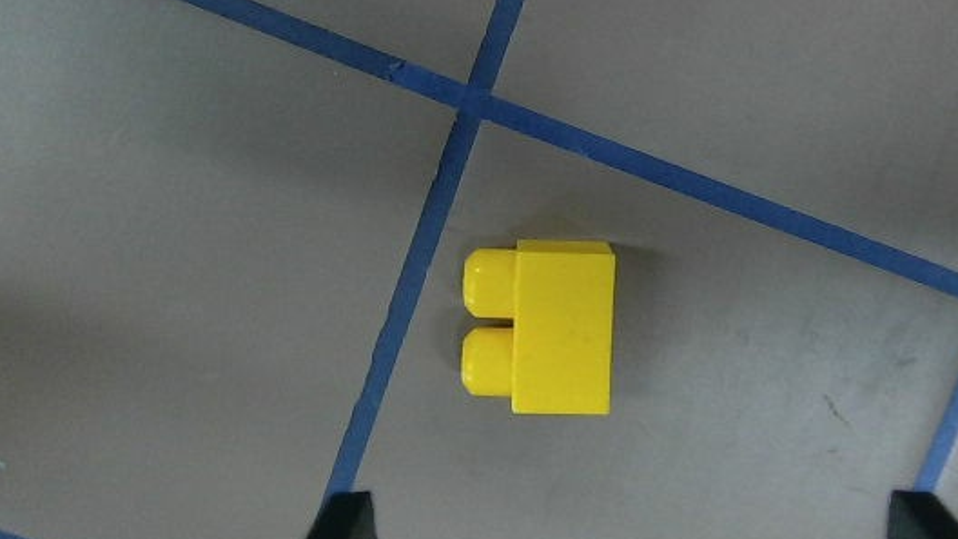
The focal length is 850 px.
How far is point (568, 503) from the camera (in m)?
0.377
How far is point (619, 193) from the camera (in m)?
0.349
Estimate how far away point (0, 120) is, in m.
0.322
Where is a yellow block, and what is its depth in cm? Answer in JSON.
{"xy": [548, 362], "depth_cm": 33.3}
